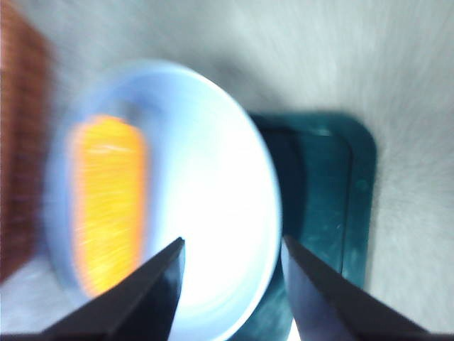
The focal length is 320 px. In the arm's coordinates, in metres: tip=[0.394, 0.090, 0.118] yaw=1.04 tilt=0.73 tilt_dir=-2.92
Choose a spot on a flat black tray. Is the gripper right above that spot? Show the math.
Flat black tray: at (333, 192)
Spot straight below the gripper: (306, 235)
Gap right in the picture ≈ 0.018 m
Gap up in the picture ≈ 0.025 m
Picture right, in the arm's axes = (cos(yaw), sin(yaw)) = (cos(1.04), sin(1.04)) = (0.506, 0.862)
Picture up, in the arm's axes = (-sin(yaw), cos(yaw)) = (-0.862, 0.506)
Move = gap right × picture right + gap up × picture up = 0.018 × (0.506, 0.862) + 0.025 × (-0.862, 0.506) = (-0.012, 0.028) m
New position = tip + move = (0.394, 0.090) + (-0.012, 0.028) = (0.382, 0.118) m
Length of the move = √((-0.012)² + 0.028²) = 0.030 m
Lined up (within 0.02 m)? 0.030 ≥ 0.02, so no
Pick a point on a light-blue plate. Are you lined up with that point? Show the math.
Light-blue plate: at (213, 214)
Spot straight below the gripper: (306, 235)
Gap right in the picture ≈ -0.064 m
Gap up in the picture ≈ 0.012 m
Picture right, in the arm's axes = (cos(yaw), sin(yaw)) = (cos(1.04), sin(1.04)) = (0.506, 0.862)
Picture up, in the arm's axes = (-sin(yaw), cos(yaw)) = (-0.862, 0.506)
Move = gap right × picture right + gap up × picture up = -0.064 × (0.506, 0.862) + 0.012 × (-0.862, 0.506) = (-0.043, -0.049) m
New position = tip + move = (0.394, 0.090) + (-0.043, -0.049) = (0.351, 0.041) m
Length of the move = √((-0.043)² + (-0.049)²) = 0.065 m
Lined up (within 0.02 m)? 0.065 ≥ 0.02, so no
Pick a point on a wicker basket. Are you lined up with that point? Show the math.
Wicker basket: at (21, 142)
Spot straight below the gripper: (306, 235)
Gap right in the picture ≈ -0.252 m
Gap up in the picture ≈ 0.076 m
Picture right, in the arm's axes = (cos(yaw), sin(yaw)) = (cos(1.04), sin(1.04)) = (0.506, 0.862)
Picture up, in the arm's axes = (-sin(yaw), cos(yaw)) = (-0.862, 0.506)
Move = gap right × picture right + gap up × picture up = -0.252 × (0.506, 0.862) + 0.076 × (-0.862, 0.506) = (-0.193, -0.179) m
New position = tip + move = (0.394, 0.090) + (-0.193, -0.179) = (0.201, -0.089) m
Length of the move = √((-0.193)² + (-0.179)²) = 0.263 m
Lined up (within 0.02 m)? 0.263 ≥ 0.02, so no
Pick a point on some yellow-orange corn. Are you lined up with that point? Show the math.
Yellow-orange corn: at (107, 199)
Spot straight below the gripper: (306, 235)
Gap right in the picture ≈ -0.121 m
Gap up in the picture ≈ 0.021 m
Picture right, in the arm's axes = (cos(yaw), sin(yaw)) = (cos(1.04), sin(1.04)) = (0.506, 0.862)
Picture up, in the arm's axes = (-sin(yaw), cos(yaw)) = (-0.862, 0.506)
Move = gap right × picture right + gap up × picture up = -0.121 × (0.506, 0.862) + 0.021 × (-0.862, 0.506) = (-0.079, -0.094) m
New position = tip + move = (0.394, 0.090) + (-0.079, -0.094) = (0.315, -0.004) m
Length of the move = √((-0.079)² + (-0.094)²) = 0.123 m
Lined up (within 0.02 m)? 0.123 ≥ 0.02, so no
